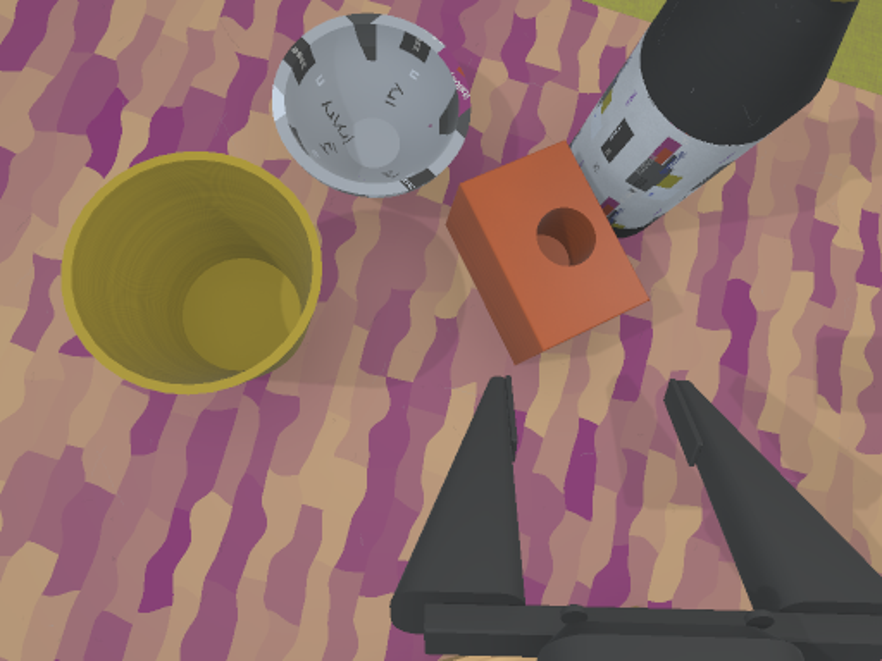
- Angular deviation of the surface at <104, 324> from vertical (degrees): 9
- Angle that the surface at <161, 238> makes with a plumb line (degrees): 9
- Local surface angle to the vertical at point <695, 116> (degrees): 0
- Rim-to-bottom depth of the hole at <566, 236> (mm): 33
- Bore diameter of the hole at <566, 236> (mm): 24
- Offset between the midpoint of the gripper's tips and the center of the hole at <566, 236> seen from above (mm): 63
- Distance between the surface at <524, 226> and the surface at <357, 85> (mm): 107
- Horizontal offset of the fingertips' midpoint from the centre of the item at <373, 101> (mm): 137
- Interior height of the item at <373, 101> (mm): 35
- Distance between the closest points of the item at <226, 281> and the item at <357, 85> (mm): 25
